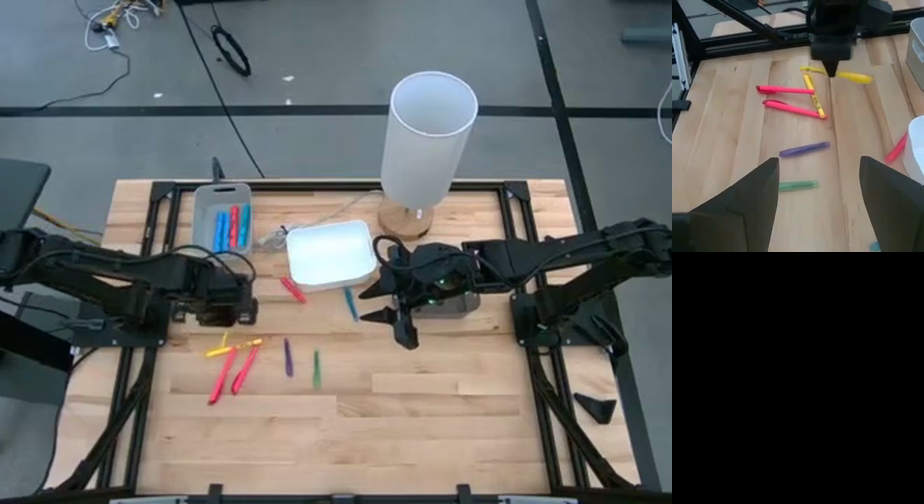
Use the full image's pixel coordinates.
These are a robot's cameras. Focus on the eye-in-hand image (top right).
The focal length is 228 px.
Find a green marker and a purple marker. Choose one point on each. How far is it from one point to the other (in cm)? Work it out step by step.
Green marker: at (798, 185), depth ≈ 36.1 cm
Purple marker: at (805, 148), depth ≈ 39.5 cm
Difference in the image plane ≈ 5.6 cm
Depth difference = 39.5 − 36.1 = 3.4 cm
Straight-line distance = √(difference in the image plane² + depth difference²) = √(5.6² + 3.4²) = 6.6 cm
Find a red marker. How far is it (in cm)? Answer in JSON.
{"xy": [897, 147], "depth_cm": 36.9}
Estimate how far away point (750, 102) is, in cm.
48.8
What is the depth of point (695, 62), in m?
0.59
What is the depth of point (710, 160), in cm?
41.6
